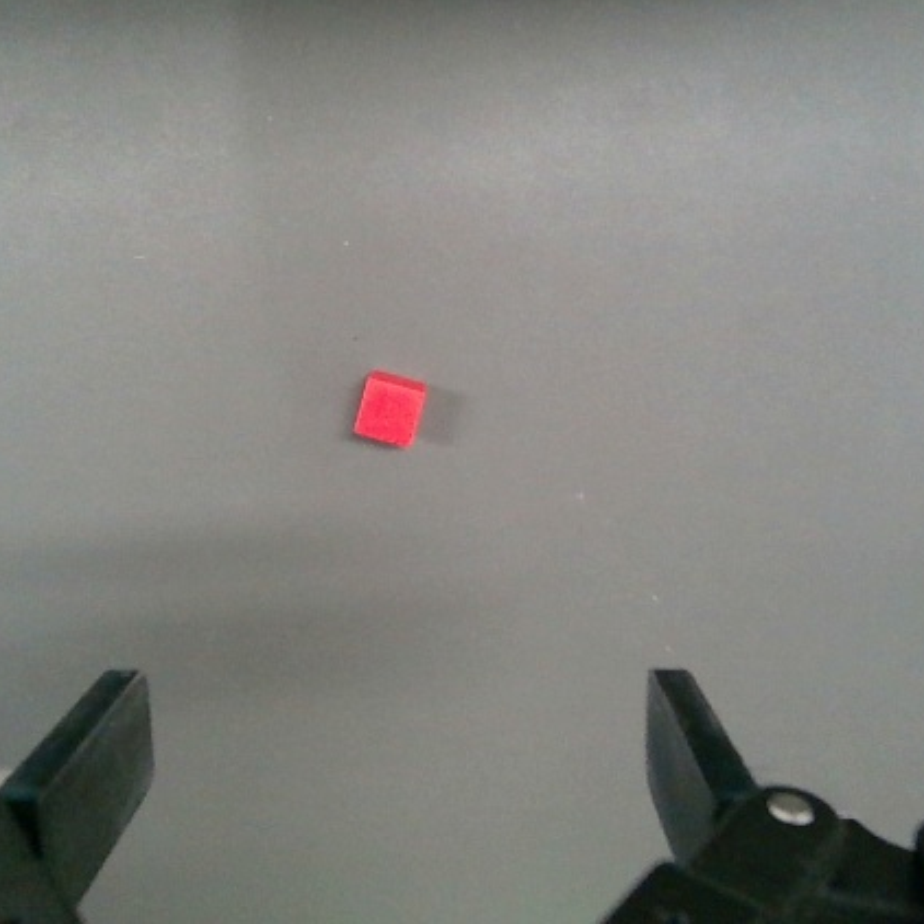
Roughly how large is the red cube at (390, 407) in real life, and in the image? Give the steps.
Real size ≈ 4.1 cm
Edges: (382, 441), (399, 377)
Size in the image = √((399 - 382)² + (441 - 377)²) = 66 px
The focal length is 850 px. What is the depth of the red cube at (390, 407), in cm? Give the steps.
Distance from the camera = focal length · real size / size in the image = 850 · 4.1 / 66 = 52.8 cm
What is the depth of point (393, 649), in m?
0.57
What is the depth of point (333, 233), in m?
0.53
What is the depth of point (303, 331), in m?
0.54
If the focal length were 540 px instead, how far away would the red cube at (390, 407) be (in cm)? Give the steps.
Distance from the camera = focal length · real size / size in the image = 540 · 4.1 / 66 = 33.5 cm
